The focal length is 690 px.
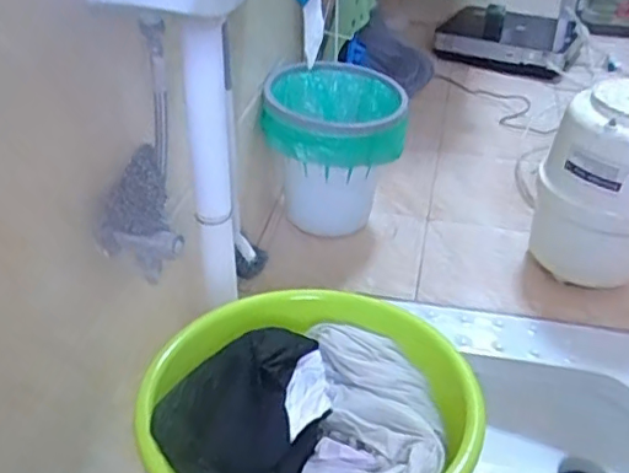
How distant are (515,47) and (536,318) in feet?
3.77

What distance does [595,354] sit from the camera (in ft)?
3.72

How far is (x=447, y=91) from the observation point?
1.90 m

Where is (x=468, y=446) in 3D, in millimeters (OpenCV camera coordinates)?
(134, 182, 597)

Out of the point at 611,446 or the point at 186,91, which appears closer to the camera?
the point at 186,91

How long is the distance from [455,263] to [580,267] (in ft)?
0.72

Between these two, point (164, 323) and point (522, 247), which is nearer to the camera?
point (164, 323)

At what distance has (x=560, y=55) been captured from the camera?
2008 millimetres

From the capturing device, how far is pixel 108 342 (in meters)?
0.75

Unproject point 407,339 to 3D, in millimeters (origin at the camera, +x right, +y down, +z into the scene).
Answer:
(102, 113, 756)

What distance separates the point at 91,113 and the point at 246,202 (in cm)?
51.2

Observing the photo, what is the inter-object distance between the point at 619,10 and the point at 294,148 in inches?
75.38

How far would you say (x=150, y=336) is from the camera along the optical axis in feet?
2.79

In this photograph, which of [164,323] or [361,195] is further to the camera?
[361,195]

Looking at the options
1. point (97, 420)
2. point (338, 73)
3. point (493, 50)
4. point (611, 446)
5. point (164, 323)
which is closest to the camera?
point (97, 420)

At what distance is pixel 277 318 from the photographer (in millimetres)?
776

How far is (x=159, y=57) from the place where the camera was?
2.219 ft

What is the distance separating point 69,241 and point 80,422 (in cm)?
19.8

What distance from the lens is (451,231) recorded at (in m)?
1.38

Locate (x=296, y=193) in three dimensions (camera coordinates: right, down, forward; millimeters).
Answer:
(-34, -82, 1316)

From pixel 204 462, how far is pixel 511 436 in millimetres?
718

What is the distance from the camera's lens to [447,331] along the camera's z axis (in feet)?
3.91

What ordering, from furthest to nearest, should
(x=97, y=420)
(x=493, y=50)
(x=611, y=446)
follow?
(x=493, y=50), (x=611, y=446), (x=97, y=420)
